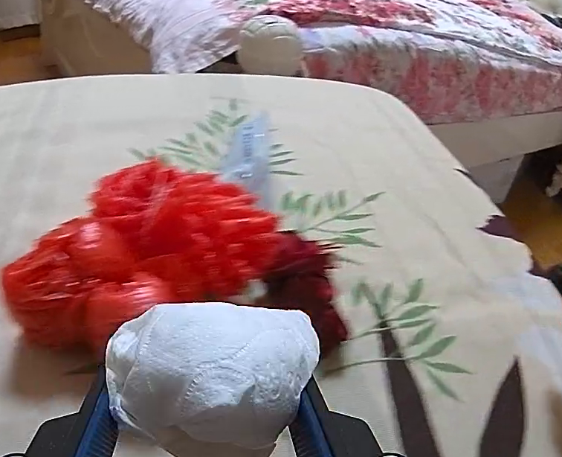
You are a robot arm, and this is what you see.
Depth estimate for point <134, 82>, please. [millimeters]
It's roughly 369 millimeters from the lens.
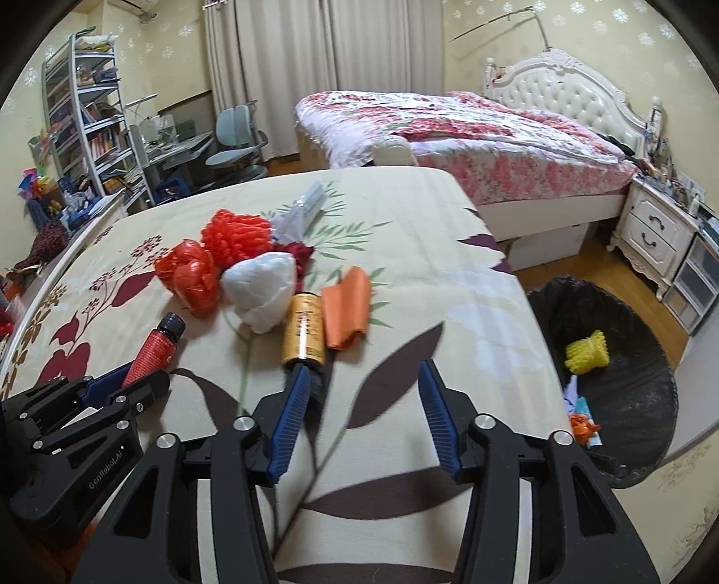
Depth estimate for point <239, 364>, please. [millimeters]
It's roughly 162 millimeters from the lens.
